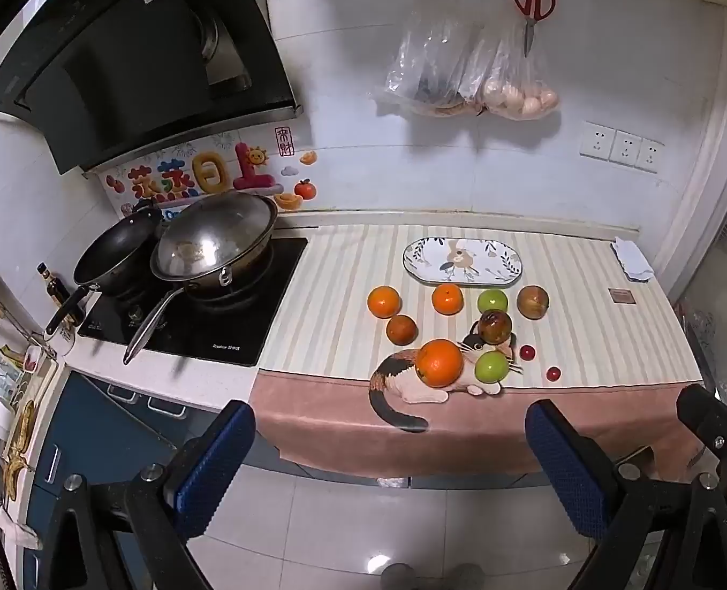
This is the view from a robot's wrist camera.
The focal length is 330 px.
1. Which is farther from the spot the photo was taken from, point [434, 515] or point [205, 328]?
Point [434, 515] is farther.
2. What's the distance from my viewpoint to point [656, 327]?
Looks like 0.542 m.
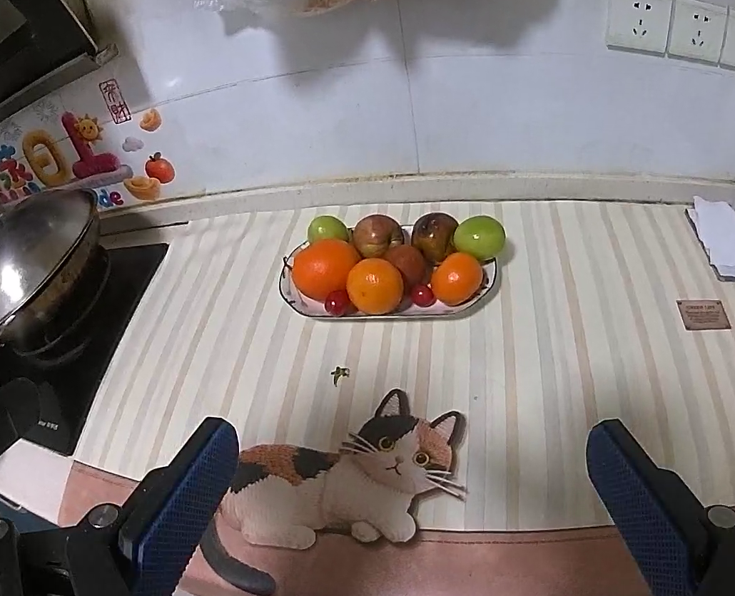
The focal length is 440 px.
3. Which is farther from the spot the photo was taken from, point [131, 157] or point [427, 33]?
Point [131, 157] is farther.
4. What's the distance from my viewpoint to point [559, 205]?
Looks like 0.617 m.
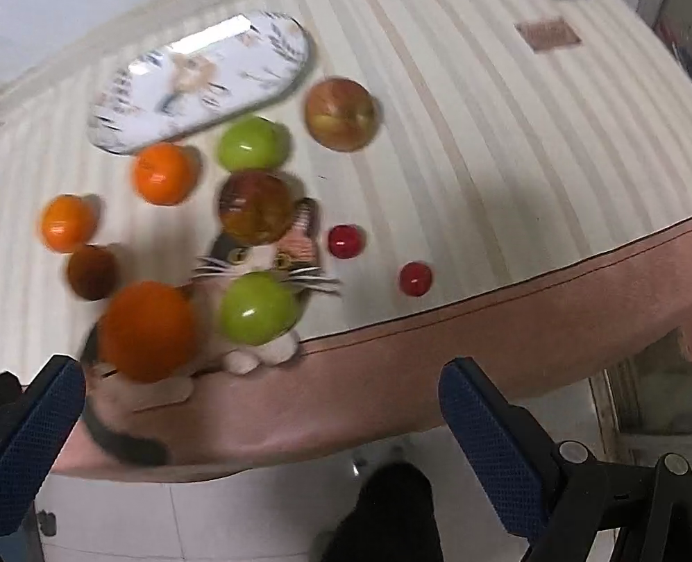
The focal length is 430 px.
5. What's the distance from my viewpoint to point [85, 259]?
Looks like 0.342 m.
